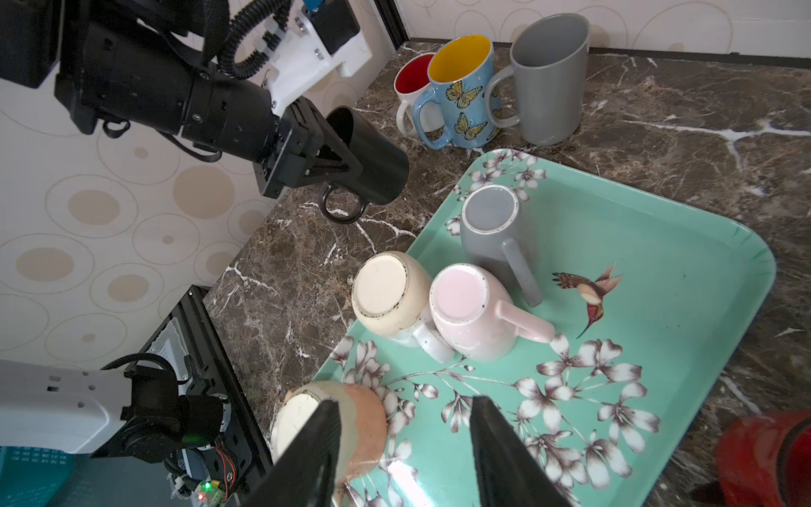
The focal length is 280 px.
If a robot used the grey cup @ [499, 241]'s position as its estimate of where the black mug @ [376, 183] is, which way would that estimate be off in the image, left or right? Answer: Right.
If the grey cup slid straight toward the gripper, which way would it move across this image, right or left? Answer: Left.
